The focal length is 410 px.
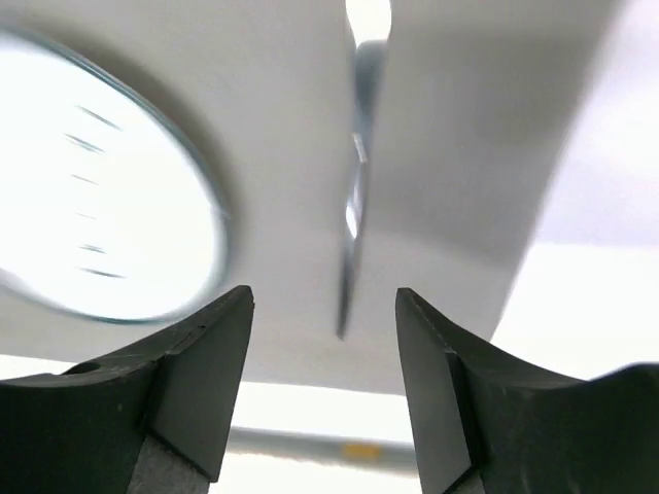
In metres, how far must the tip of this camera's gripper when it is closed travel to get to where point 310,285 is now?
0.115

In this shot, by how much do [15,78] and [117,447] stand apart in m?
0.217

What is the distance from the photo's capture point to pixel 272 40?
0.182m

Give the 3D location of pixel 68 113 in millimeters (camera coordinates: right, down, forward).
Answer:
(-143, -69, 211)

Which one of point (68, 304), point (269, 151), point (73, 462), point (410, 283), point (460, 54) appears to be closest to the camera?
point (73, 462)

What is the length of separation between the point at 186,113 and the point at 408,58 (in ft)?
0.374

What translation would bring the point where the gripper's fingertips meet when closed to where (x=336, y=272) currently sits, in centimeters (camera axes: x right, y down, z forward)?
(0.4, -0.1, 10.5)

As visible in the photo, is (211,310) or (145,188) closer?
(211,310)

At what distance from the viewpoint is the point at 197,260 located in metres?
0.255

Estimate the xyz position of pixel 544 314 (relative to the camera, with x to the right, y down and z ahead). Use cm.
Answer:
(13.3, 4.5, 26.0)

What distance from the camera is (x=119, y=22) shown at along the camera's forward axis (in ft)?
0.608

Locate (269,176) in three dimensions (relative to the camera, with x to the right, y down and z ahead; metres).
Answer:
(-0.038, -0.037, 0.222)

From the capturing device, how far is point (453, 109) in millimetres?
189

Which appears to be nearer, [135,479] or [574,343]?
[135,479]

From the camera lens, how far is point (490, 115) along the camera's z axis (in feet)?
0.618

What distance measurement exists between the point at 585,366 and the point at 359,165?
0.221 m

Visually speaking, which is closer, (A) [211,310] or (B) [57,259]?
(A) [211,310]

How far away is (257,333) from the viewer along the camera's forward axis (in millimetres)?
295

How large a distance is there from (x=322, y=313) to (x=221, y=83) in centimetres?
15.6

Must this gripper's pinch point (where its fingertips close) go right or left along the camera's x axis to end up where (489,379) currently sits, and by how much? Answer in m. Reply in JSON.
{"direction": "right", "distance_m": 0.030}

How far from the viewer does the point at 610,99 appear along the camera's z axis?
7.16 inches

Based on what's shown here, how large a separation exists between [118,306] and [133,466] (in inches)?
9.62

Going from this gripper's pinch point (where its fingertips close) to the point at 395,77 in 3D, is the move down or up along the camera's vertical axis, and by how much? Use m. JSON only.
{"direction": "up", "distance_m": 0.095}

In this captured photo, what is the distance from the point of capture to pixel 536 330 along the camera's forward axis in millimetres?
269

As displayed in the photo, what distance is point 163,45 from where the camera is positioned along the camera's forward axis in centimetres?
18.9

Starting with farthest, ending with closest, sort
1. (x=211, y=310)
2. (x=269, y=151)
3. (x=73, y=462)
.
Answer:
(x=269, y=151), (x=211, y=310), (x=73, y=462)

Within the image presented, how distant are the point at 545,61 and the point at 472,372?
158 millimetres
